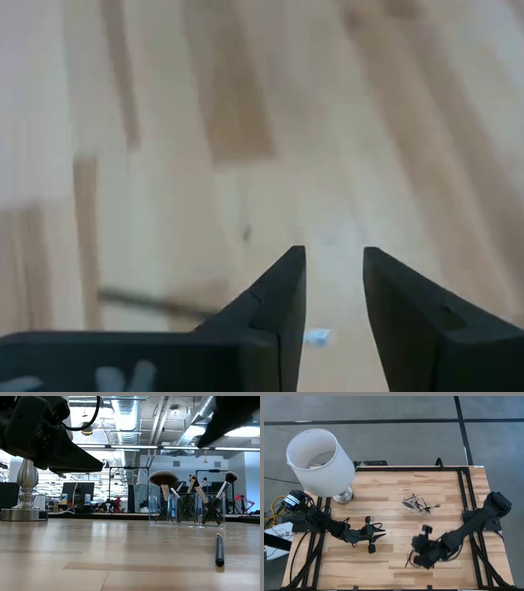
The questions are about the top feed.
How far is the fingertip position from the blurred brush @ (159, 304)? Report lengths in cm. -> 13.2 cm
